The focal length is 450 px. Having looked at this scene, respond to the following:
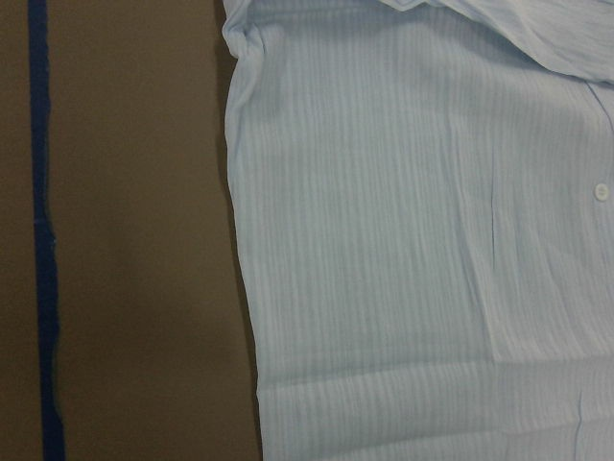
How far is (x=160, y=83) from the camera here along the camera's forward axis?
25.1cm

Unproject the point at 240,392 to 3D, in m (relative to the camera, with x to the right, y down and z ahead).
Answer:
(-0.036, 0.085, 0.238)

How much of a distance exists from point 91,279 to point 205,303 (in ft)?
0.192

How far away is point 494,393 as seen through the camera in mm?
269

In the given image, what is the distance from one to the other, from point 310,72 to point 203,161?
3.39 inches

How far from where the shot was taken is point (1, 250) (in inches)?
8.67

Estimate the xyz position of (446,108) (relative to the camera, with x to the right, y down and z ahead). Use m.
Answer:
(0.091, -0.082, 0.292)

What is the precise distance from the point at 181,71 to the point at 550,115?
246mm

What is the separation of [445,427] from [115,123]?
0.253 m

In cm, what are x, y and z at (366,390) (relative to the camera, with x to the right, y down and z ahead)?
(3.3, 8.8, 25.0)

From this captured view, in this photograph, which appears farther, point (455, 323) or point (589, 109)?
point (589, 109)

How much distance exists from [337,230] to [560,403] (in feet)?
0.587

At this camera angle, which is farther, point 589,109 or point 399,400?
point 589,109

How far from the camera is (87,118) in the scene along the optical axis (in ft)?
0.785

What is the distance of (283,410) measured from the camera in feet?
0.781

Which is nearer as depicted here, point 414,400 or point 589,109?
point 414,400

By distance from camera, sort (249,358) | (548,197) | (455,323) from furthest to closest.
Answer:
(548,197)
(455,323)
(249,358)

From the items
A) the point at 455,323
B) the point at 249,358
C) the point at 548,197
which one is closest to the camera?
the point at 249,358

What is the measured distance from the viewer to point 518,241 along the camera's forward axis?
0.290 meters

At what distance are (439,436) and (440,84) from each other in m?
0.218

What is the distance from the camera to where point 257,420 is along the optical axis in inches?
9.35

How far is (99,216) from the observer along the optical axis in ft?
0.766

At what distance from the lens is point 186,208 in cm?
24.5
